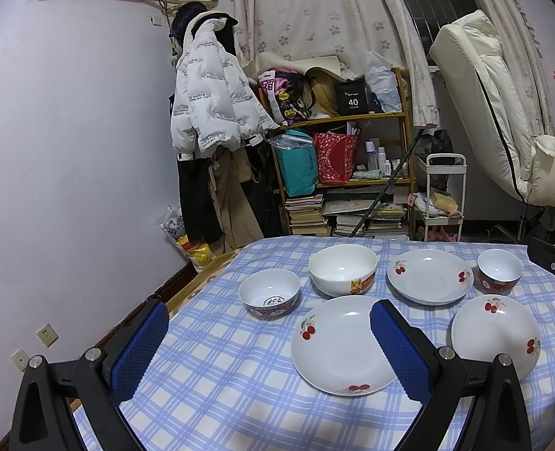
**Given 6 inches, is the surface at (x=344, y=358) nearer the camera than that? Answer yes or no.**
no

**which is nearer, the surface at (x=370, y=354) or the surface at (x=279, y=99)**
surface at (x=370, y=354)

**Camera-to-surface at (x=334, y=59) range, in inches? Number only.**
42.3

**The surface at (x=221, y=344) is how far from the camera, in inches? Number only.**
14.9

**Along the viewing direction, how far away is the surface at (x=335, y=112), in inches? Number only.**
42.2

